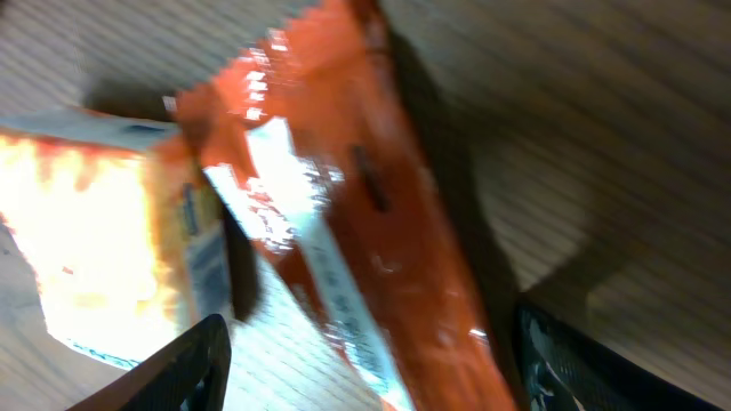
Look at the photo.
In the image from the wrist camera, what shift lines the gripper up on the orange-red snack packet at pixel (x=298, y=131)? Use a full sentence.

Before approaching the orange-red snack packet at pixel (x=298, y=131), the arm must first move 1.3 centimetres left and 5.3 centimetres up.

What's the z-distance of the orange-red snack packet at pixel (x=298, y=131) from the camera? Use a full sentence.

Measured from the camera, the orange-red snack packet at pixel (x=298, y=131) is 7.6 centimetres away.

